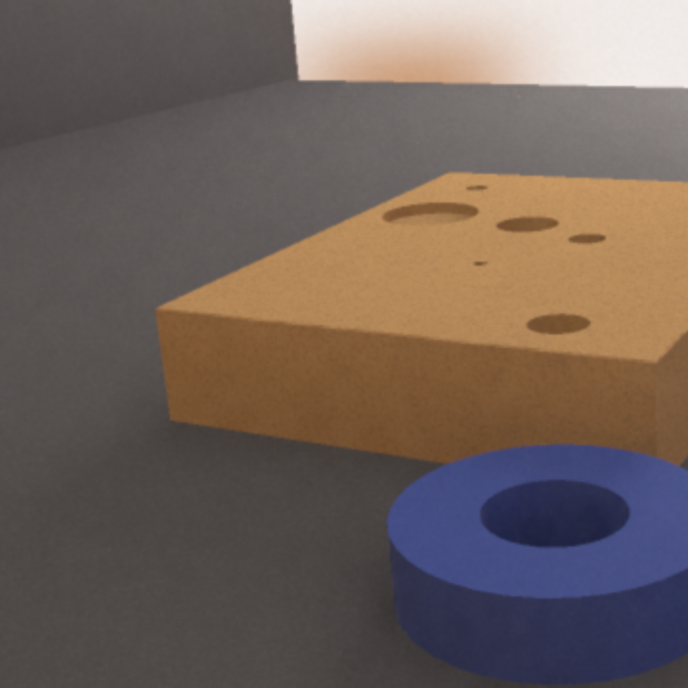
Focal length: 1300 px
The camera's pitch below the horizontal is 19°.
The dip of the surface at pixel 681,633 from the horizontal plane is 90°.
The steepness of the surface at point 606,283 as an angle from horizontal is 0°.
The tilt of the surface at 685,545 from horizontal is 0°.
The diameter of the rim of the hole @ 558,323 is 17 millimeters.
